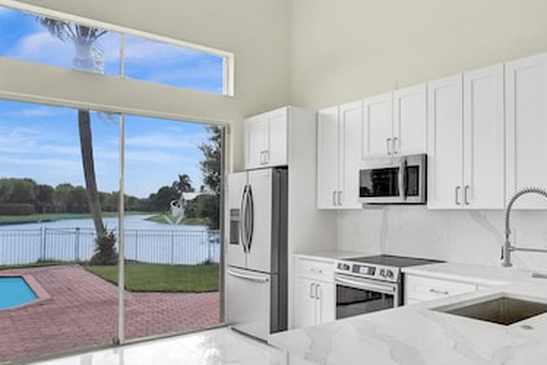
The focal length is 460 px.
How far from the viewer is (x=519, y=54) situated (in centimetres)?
334

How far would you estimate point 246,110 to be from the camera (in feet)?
17.3

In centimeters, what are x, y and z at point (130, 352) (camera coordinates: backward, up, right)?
(-428, -156, -128)

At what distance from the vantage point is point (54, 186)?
4.30 meters

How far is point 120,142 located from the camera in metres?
4.60

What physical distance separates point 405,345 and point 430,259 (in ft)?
8.62

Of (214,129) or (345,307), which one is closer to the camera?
(345,307)

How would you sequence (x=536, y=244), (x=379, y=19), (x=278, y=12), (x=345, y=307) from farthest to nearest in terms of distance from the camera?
1. (x=278, y=12)
2. (x=379, y=19)
3. (x=345, y=307)
4. (x=536, y=244)

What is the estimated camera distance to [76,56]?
447 cm

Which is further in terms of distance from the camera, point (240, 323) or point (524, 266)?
point (240, 323)

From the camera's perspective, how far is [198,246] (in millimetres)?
5050

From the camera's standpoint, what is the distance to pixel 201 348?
4.34 meters

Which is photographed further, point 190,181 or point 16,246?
point 190,181

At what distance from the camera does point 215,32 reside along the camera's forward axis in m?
5.15

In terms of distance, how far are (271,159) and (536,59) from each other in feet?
8.57

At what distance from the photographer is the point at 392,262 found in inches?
147

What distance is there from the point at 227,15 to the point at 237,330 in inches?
134

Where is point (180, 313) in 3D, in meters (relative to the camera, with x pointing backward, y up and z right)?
(-4.93, -1.39, -0.96)

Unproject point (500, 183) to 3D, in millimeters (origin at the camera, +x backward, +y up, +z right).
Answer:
(-2973, -4, 1534)

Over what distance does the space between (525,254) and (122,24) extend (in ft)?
13.3

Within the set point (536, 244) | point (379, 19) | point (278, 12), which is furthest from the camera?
point (278, 12)

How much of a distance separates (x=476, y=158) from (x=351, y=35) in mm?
2276

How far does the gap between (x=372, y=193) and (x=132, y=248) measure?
2.37 meters
